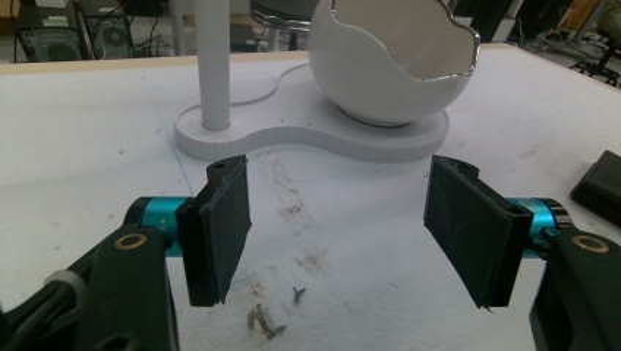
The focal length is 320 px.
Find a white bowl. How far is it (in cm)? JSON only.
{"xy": [397, 87], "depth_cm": 22.0}
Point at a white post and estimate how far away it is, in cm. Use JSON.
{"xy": [213, 15], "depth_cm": 18.5}
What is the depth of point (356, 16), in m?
0.288
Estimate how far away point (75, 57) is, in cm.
112.7
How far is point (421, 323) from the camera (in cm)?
15.5
